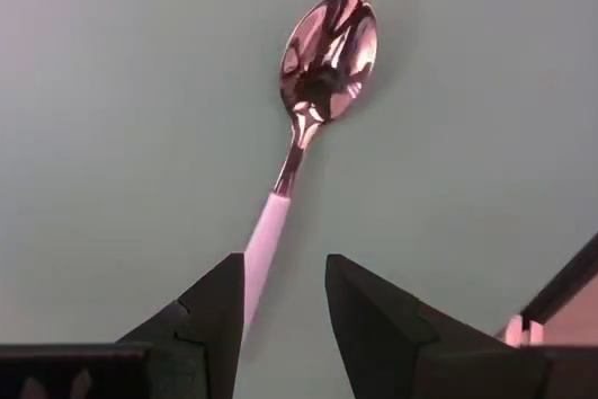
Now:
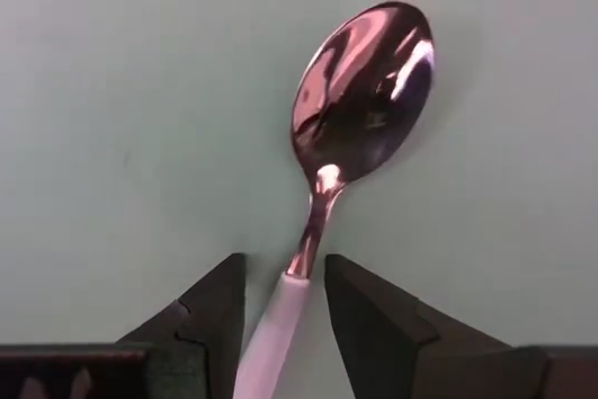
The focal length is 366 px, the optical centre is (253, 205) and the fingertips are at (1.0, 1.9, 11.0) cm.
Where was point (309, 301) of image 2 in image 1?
[291, 216]
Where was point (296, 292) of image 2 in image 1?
[281, 207]
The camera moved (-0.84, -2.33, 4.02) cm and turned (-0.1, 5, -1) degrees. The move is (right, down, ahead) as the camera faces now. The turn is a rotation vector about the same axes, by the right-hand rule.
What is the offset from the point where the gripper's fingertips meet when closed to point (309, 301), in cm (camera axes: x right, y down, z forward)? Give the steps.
Same point in image 1: (291, 216)
Lens distortion: small
Corrected for the turn = (291, 216) rotated by (0.1, -5, 1) degrees = (259, 216)
Shift in y = 216 - 301 = -85 px
Pixels from centre = 216 - 205 = 11 px
Depth = (focal length × move down - pixels from centre × move ahead) / shift = (366 × (-2.33) - 11 × 4.02) / (-85) = (-852.78 - 44.22) / (-85) = -897 / (-85) = 10.6 cm
Right of the camera = (x - centre x) × depth / focal length = (309 - 253) × 10.6 / 366 = 1.6 cm
Down from the camera = (y - centre y) × depth / focal length = (301 - 205) × 10.6 / 366 = 2.8 cm
From the fingertips = (right, down, depth) - fingertips = (1.6, 2.8, 10.6) - (1.0, 1.9, 11.0) = (0.6, 0.9, -0.4) cm
Would the fingertips close on that exact spot? yes
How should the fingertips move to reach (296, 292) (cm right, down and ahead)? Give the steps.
Same point in image 1: (281, 207)
Lens distortion: small
Corrected for the turn = (281, 207) rotated by (0.1, -5, 1) degrees = (249, 207)
Shift in y = 207 - 292 = -85 px
Pixels from centre = 207 - 205 = 2 px
Depth = (focal length × move down - pixels from centre × move ahead) / shift = (366 × (-2.33) - 2 × 4.02) / (-85) = (-852.78 - 8.04) / (-85) = -860.82 / (-85) = 10.1 cm
Right of the camera = (x - centre x) × depth / focal length = (296 - 253) × 10.1 / 366 = 1.2 cm
Down from the camera = (y - centre y) × depth / focal length = (292 - 205) × 10.1 / 366 = 2.4 cm
From the fingertips = (right, down, depth) - fingertips = (1.2, 2.4, 10.1) - (1.0, 1.9, 11.0) = (0.2, 0.5, -0.9) cm
Would the fingertips close on that exact spot? yes
